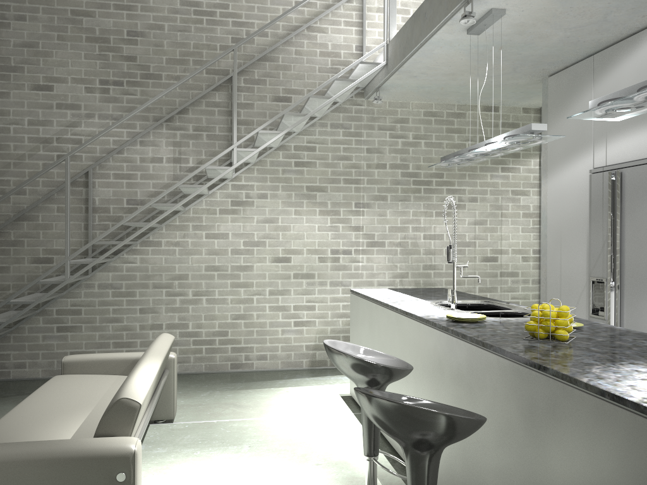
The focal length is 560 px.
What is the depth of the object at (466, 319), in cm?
312.3
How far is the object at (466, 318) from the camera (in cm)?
312.3
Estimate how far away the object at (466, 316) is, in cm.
312.3
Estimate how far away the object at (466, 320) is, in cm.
312.3
